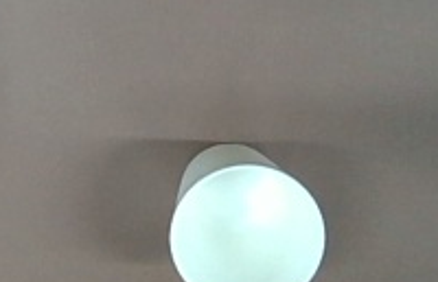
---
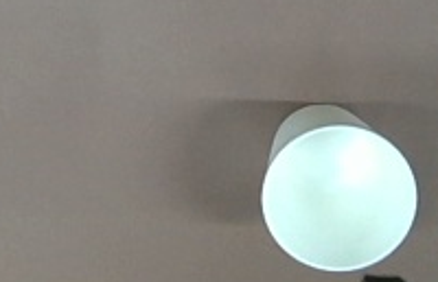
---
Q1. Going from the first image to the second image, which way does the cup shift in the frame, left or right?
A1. right

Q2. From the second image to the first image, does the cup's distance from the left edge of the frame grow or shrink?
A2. shrink

